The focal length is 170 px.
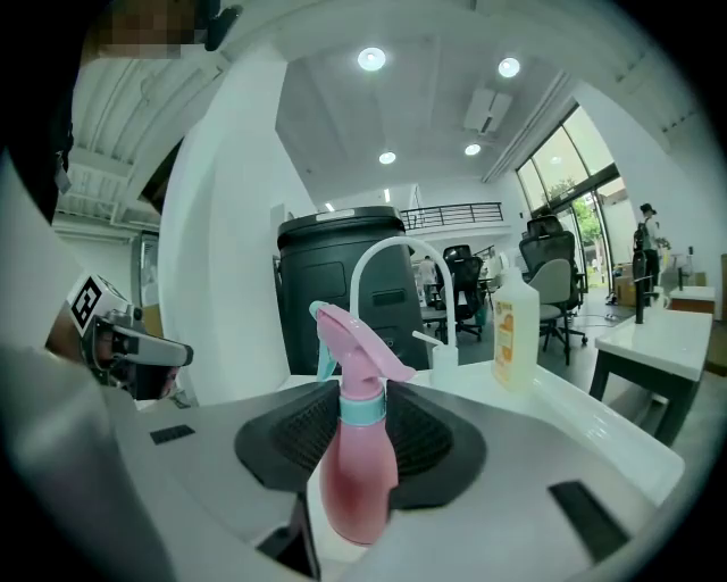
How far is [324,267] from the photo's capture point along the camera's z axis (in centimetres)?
59.4

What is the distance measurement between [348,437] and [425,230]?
6.028 metres

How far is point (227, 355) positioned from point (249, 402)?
39.8 cm

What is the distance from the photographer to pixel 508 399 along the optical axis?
28.5 cm

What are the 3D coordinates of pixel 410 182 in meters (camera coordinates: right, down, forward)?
(1.641, -3.942, 5.287)

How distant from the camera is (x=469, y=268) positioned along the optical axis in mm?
1701

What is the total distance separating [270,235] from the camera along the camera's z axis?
1.763 feet

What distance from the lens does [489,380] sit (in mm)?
350

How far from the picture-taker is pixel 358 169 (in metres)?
4.699

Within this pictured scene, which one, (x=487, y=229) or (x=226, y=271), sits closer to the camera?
(x=226, y=271)

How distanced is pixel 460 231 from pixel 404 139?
332.1cm

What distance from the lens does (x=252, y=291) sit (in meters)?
0.445

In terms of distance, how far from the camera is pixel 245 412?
0.172ft

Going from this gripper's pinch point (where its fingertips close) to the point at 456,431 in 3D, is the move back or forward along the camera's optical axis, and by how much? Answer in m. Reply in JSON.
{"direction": "back", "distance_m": 0.059}

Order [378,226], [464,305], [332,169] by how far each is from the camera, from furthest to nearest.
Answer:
1. [332,169]
2. [464,305]
3. [378,226]

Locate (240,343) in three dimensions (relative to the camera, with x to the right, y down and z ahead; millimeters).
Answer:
(-317, 126, 378)

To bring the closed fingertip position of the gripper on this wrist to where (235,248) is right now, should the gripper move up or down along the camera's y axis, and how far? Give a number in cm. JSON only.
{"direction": "up", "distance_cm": 17.9}

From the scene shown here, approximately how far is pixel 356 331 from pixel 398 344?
1.761 feet

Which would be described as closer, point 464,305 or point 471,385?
point 471,385

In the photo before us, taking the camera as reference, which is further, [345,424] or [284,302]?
[284,302]

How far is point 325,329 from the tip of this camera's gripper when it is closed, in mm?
37

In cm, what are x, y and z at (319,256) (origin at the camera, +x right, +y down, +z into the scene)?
(-15.6, -13.8, 59.4)

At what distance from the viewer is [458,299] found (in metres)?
1.828

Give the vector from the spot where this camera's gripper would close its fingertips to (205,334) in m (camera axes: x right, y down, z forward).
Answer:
(-0.368, 0.041, 0.209)

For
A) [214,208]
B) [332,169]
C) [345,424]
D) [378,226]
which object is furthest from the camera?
[332,169]

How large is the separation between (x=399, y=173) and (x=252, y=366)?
251.85 inches

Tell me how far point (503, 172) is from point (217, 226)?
24.864 ft
